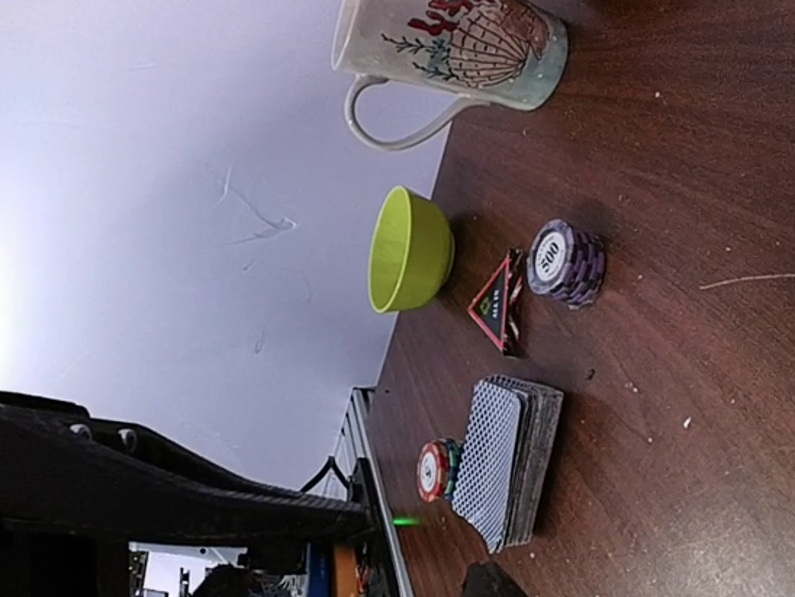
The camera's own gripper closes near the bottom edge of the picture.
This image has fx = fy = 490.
- Left/right offset of the green bowl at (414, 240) with respect to the end effector in meters?
- 0.049 meters to the right.
- At what distance from the camera does the green bowl appear in meters?
- Approx. 0.376 meters.
